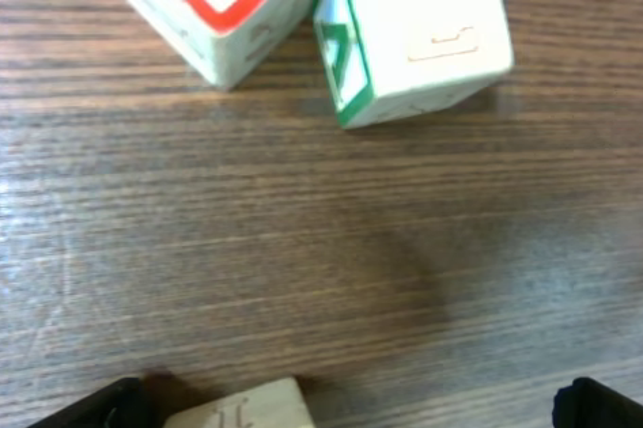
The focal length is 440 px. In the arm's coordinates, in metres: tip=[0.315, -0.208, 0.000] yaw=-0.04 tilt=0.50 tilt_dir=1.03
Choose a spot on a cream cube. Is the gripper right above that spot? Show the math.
Cream cube: pixel (224, 33)
Going straight down, the gripper lands at: (338, 378)
Error right in the picture ≈ -0.028 m
Error up in the picture ≈ 0.069 m
Picture right, in the arm's axes = (cos(yaw), sin(yaw)) = (cos(-0.04), sin(-0.04)) = (0.999, -0.040)
Picture up, in the arm's axes = (-sin(yaw), cos(yaw)) = (0.040, 0.999)
Move = error right × picture right + error up × picture up = -0.028 × (0.999, -0.040) + 0.069 × (0.040, 0.999) = (-0.025, 0.070) m
Goal = tip + move = (0.315, -0.208) + (-0.025, 0.070) = (0.290, -0.138) m
Length of the move = √((-0.025)² + 0.070²) = 0.074 m
Lined up (within 0.02 m)? 0.074 ≥ 0.02, so no
